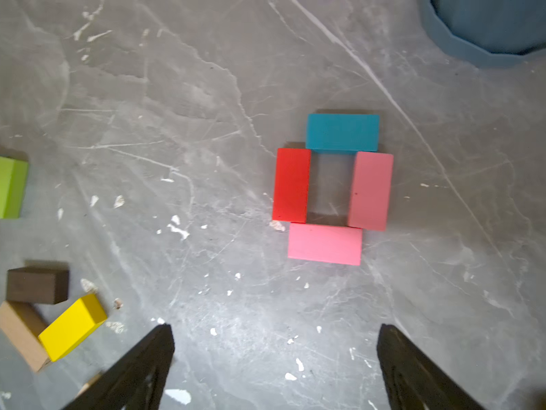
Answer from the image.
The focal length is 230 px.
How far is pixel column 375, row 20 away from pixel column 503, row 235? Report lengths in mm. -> Roughly 206 millimeters.
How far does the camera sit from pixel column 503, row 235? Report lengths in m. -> Roughly 0.192 meters.
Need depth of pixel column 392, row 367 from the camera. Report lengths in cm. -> Roughly 8.3 centimeters.
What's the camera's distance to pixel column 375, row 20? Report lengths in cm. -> Roughly 21.4 centimeters.
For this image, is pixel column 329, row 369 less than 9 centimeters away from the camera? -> No.
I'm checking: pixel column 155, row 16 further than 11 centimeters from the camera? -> Yes.
